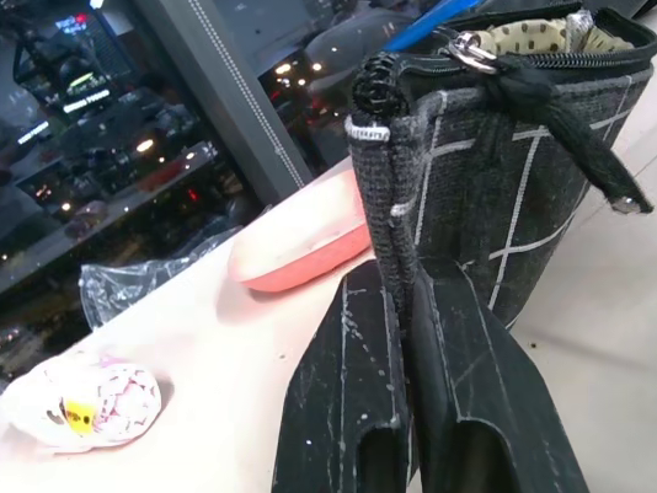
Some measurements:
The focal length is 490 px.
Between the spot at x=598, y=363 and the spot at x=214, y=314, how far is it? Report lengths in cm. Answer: The distance is about 32.7 cm.
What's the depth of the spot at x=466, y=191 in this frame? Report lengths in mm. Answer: It's 110 mm away.
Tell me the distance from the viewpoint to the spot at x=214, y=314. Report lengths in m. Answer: About 0.436 m.
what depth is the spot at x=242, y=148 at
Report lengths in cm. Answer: It's about 81.0 cm away.
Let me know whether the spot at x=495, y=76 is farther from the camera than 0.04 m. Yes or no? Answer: yes
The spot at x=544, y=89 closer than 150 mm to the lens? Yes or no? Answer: yes
